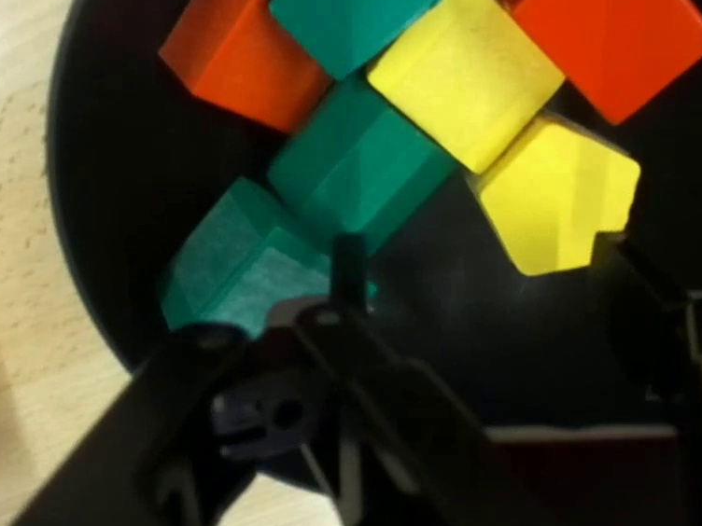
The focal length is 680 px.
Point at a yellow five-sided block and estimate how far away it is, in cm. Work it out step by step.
Location: (564, 191)
Opposite edges: (505, 249), (609, 144)
Apparent span = √((609 - 505)² + (249 - 144)²) = 148 px
Actual span ≈ 3.8 cm
Distance = focal length × actual span / apparent span = 680 × 3.8 / 148 = 17.5 cm
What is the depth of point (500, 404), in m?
0.213
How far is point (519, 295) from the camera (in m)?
0.225
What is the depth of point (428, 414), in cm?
9.0
